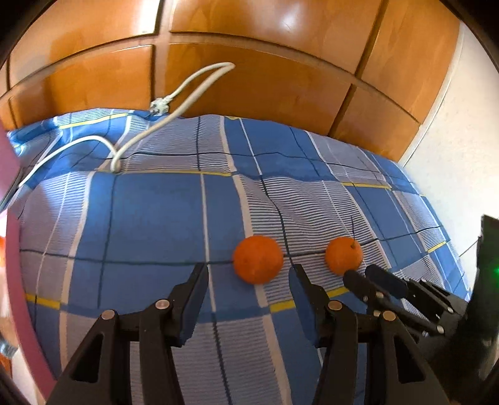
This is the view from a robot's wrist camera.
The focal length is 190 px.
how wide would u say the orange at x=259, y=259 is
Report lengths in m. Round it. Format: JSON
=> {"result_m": 0.04}
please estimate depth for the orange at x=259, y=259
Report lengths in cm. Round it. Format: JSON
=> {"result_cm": 14}
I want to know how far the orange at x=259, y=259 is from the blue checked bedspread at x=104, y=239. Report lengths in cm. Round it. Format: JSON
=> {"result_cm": 14}
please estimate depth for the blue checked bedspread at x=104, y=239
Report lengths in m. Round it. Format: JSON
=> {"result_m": 0.14}
